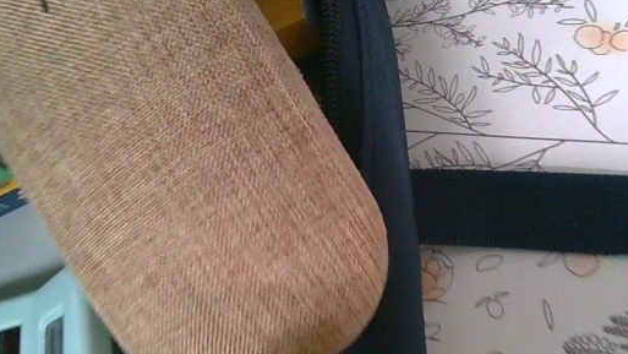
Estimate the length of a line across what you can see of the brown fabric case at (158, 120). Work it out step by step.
True size ≈ 5.8 cm
Edges: (29, 200), (281, 46)
Apparent size = √((281 − 29)² + (200 − 46)²) = 295 px
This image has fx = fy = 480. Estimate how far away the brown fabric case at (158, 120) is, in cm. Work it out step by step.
Depth = focal length × true size / apparent size = 480 × 5.8 / 295 = 9.4 cm
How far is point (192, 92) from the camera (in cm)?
8.6
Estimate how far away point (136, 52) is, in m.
0.086
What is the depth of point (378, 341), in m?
0.112
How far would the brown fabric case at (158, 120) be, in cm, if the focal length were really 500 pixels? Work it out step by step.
Depth = focal length × true size / apparent size = 500 × 5.8 / 295 = 9.8 cm
